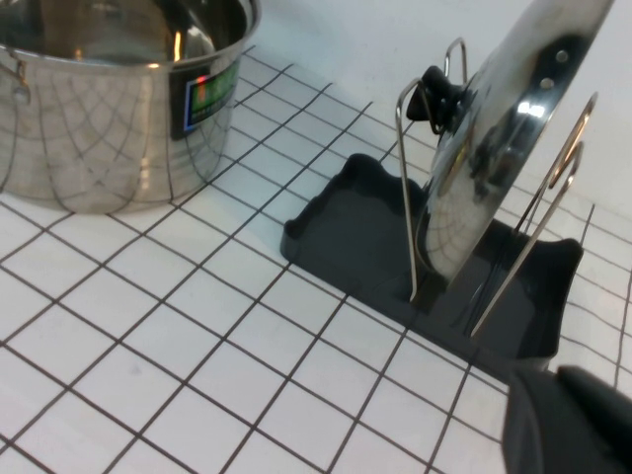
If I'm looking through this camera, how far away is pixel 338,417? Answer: Approximately 37.0 centimeters.
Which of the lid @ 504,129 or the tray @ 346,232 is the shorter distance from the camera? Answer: The lid is nearer.
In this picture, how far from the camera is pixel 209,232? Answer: About 45.0 centimeters from the camera.
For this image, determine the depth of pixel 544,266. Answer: Roughly 50.1 centimeters from the viewpoint.
